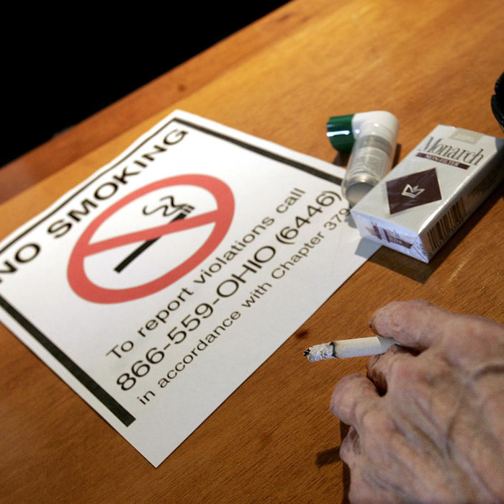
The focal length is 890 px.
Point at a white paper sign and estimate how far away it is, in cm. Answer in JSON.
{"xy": [172, 274], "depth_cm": 59.3}
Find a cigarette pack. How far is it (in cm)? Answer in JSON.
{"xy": [433, 191], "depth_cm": 52.7}
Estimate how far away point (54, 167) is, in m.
0.73
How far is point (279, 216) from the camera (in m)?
0.60
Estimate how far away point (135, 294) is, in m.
0.59
